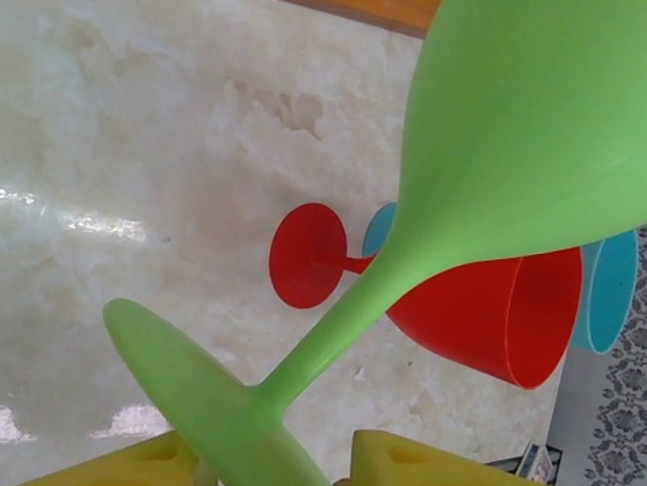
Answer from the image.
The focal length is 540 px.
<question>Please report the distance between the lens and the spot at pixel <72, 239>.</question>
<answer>0.257 m</answer>
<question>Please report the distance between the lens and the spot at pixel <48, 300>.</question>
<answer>0.252 m</answer>
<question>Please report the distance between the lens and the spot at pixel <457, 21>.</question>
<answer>0.115 m</answer>
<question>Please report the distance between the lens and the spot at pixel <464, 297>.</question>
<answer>0.251 m</answer>
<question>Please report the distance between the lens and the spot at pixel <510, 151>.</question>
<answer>0.101 m</answer>
